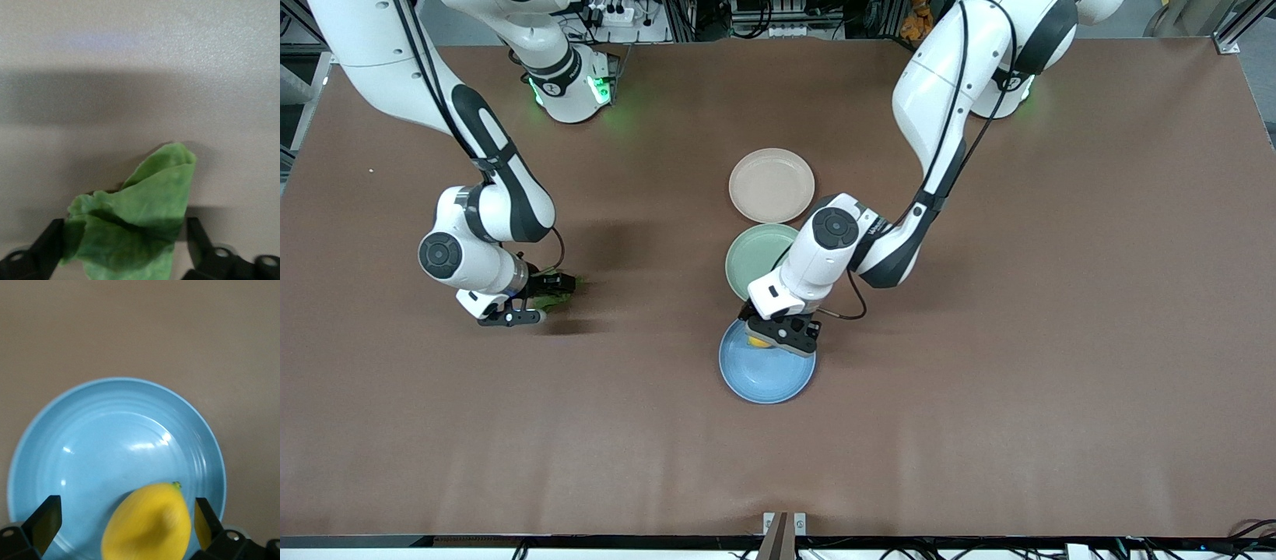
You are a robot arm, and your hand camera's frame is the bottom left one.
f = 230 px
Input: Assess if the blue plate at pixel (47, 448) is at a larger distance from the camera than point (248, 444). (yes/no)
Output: no
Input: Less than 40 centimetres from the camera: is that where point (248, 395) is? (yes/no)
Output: yes
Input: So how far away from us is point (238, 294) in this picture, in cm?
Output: 30.3 centimetres or so.
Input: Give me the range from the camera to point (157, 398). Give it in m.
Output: Approximately 0.233 metres.
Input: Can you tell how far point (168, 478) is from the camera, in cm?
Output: It's about 22.7 centimetres away.
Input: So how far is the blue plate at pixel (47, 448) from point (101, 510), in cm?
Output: Around 7.6 centimetres.
